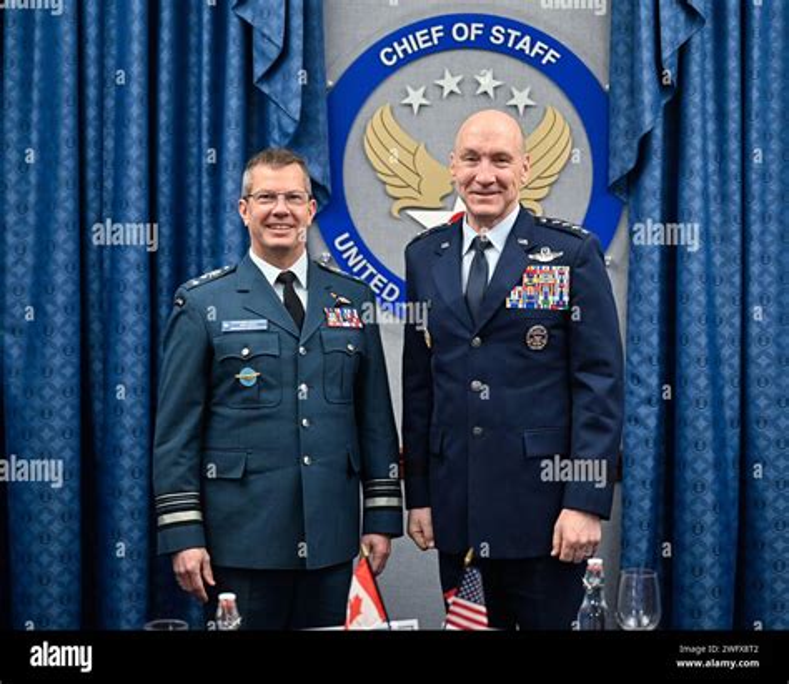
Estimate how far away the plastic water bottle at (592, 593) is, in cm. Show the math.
Edge pixels: (596, 557), (590, 630)
Real size ≈ 11.8 cm
Size in pixels = √((596 - 590)² + (630 - 557)²) = 73 px
Focal length ≈ 1190 px
Distance from the camera = focal length · real size / size in pixels = 1190 · 11.8 / 73 = 192.4 cm
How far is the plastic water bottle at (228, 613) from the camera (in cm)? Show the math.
Edge pixels: (228, 592), (228, 630)
Real size ≈ 6.0 cm
Size in pixels = 630 - 592 = 38 px
Distance from the camera = focal length · real size / size in pixels = 1190 · 6.0 / 38 = 187.9 cm
